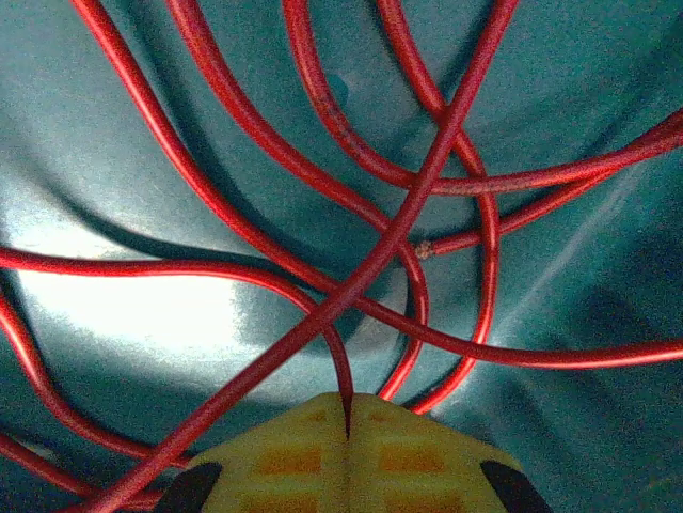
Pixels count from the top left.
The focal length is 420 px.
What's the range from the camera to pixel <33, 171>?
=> Approximately 6.7 centimetres.
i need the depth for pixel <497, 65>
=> Approximately 7.1 centimetres.
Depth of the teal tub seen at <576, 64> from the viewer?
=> Approximately 7.3 centimetres.
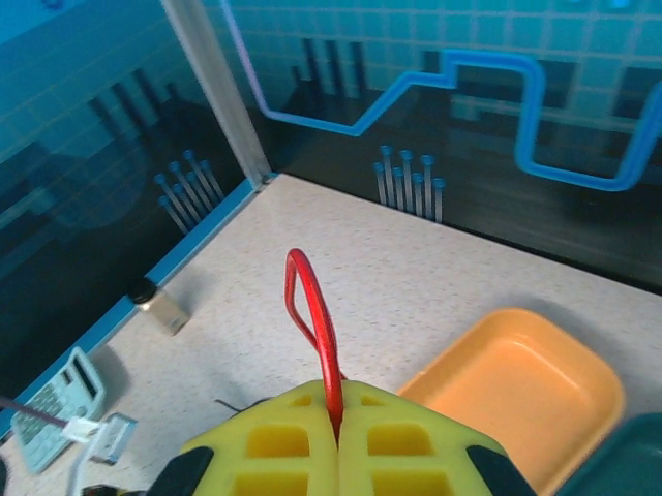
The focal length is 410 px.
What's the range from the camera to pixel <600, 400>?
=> Approximately 44.0 centimetres.
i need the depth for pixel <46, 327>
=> Approximately 66.4 centimetres.
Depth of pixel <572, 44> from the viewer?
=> Approximately 39.9 centimetres.
